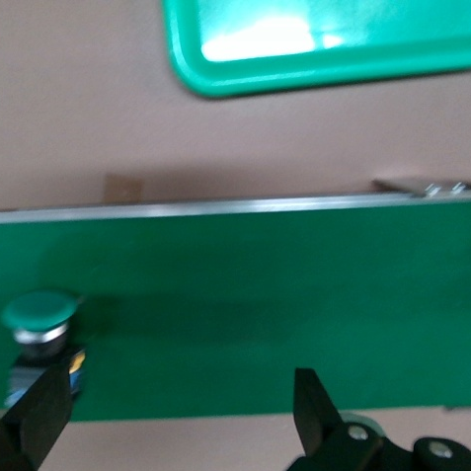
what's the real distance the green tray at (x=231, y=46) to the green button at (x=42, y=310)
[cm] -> approx 21.0 cm
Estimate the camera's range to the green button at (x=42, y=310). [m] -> Maybe 0.227 m.
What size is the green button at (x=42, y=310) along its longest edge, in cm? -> Maybe 4.1 cm.
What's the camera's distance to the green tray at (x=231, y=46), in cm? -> Maybe 25.9 cm.
